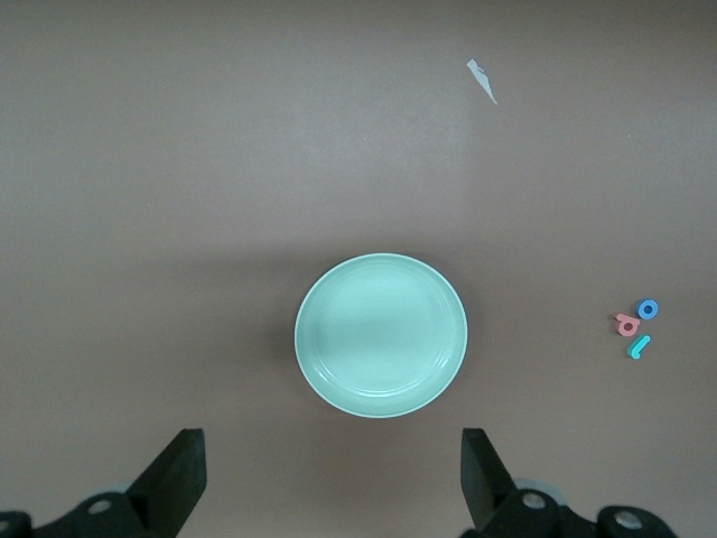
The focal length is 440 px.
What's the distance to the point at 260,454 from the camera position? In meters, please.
0.542 meters.
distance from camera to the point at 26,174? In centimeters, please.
46.4 centimeters.
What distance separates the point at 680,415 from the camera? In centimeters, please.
56.5 centimeters.
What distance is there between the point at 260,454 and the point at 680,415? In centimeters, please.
54.7 centimeters.
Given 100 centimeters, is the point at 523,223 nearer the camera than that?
Yes.
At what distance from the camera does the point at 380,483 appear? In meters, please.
0.559 meters.
